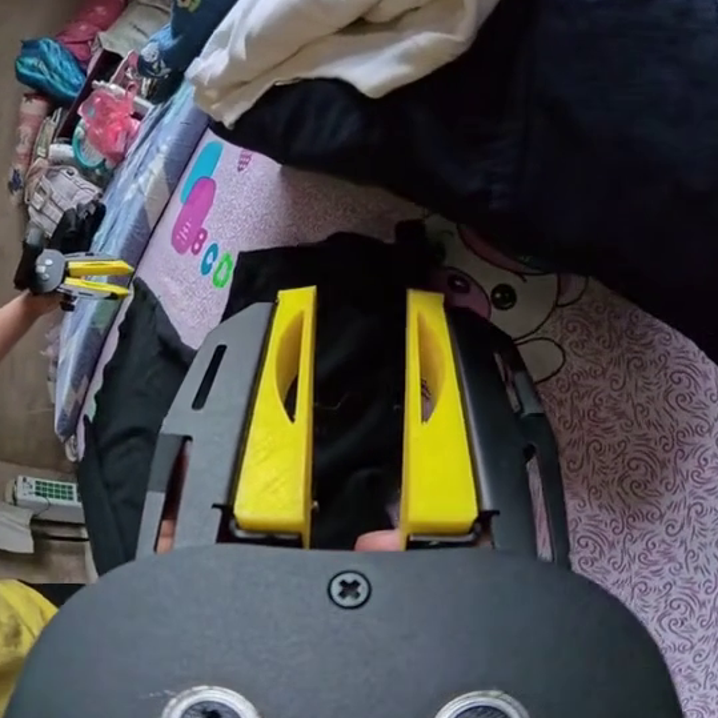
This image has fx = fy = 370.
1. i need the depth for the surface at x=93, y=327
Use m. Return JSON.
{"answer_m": 0.765}
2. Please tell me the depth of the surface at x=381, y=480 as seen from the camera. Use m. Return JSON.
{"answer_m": 0.218}
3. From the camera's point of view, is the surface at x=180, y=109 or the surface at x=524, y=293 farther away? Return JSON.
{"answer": "surface at x=180, y=109"}
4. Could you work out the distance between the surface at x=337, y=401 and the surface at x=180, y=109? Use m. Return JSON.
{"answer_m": 0.820}
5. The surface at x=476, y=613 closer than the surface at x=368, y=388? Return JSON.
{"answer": true}
